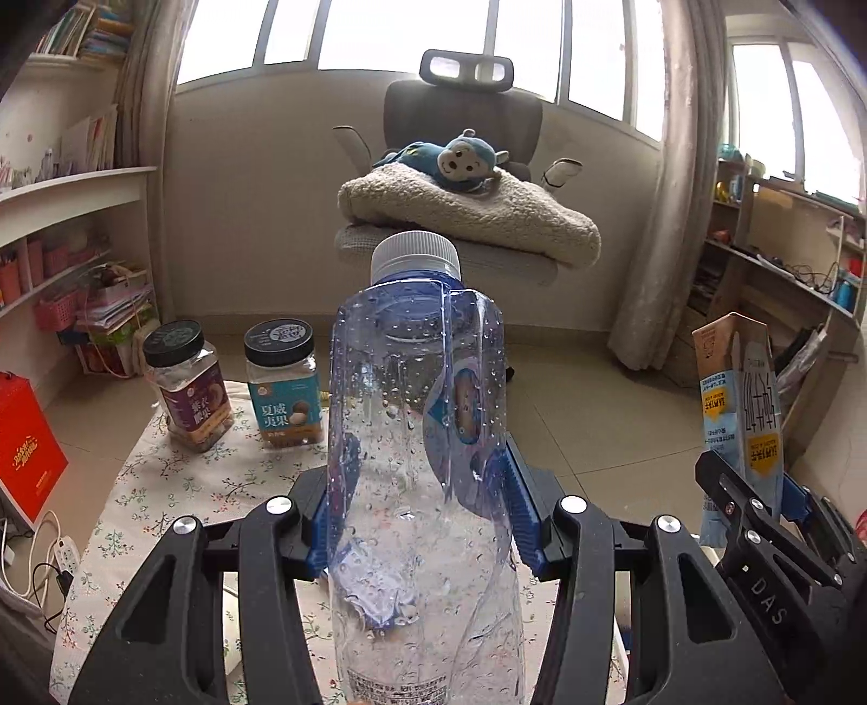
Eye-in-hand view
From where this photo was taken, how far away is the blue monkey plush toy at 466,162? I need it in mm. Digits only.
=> 582
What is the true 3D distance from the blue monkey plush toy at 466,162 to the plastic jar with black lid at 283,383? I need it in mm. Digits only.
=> 531
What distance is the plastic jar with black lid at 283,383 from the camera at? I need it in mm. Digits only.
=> 381
